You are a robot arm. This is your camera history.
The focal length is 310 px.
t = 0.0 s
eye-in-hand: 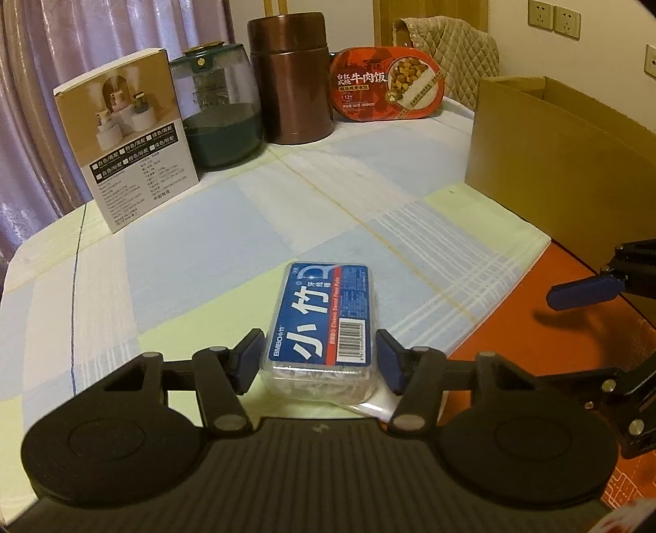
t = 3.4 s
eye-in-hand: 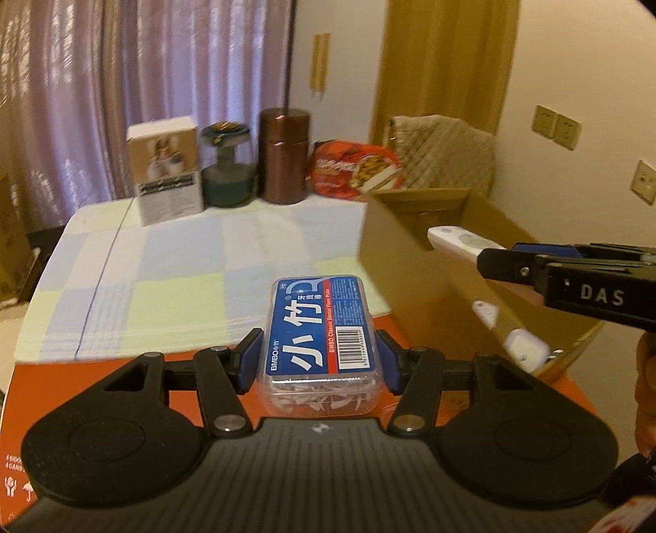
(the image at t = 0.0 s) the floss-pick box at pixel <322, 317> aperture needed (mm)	50
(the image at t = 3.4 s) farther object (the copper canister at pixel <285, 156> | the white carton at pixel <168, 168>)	copper canister
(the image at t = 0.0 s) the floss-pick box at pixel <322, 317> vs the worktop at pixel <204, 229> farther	worktop
